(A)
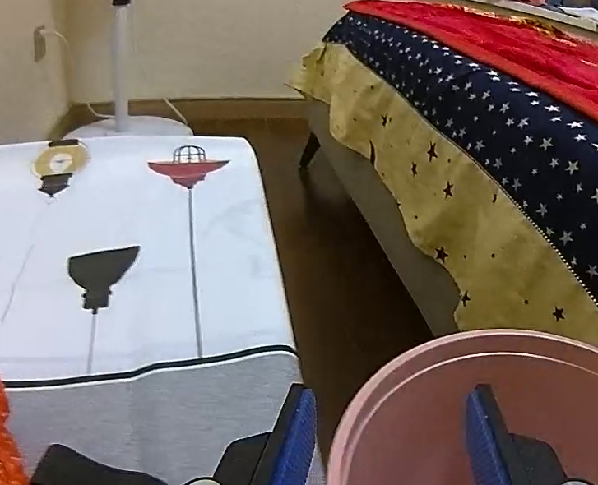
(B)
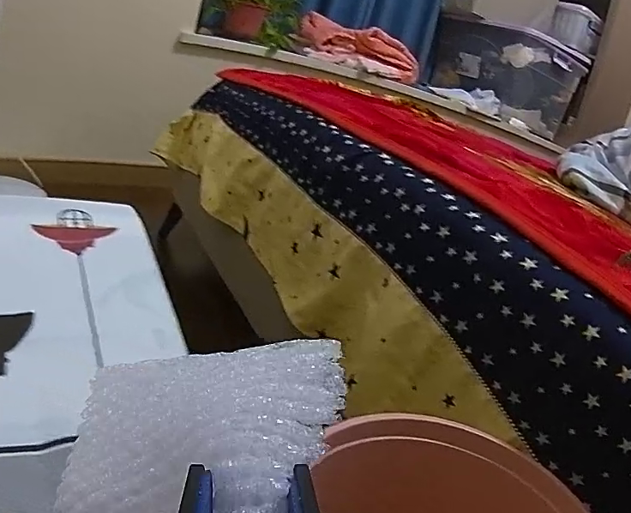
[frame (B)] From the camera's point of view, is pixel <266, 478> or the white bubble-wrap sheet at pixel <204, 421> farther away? The white bubble-wrap sheet at pixel <204, 421>
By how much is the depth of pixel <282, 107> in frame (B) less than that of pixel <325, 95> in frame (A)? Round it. 27cm
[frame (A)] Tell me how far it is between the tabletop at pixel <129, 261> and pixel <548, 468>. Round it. 32cm
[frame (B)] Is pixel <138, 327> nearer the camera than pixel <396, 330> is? Yes
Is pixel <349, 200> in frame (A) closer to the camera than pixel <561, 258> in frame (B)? No
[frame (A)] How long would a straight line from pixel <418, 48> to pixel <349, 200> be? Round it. 60cm
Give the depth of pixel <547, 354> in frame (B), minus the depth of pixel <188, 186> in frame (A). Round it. -9cm
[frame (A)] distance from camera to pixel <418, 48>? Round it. 65cm
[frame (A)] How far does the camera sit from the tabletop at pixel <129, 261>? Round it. 35cm
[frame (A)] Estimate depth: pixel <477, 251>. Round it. 46cm
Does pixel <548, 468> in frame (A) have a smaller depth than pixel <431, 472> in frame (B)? Yes
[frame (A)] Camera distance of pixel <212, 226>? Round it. 39cm
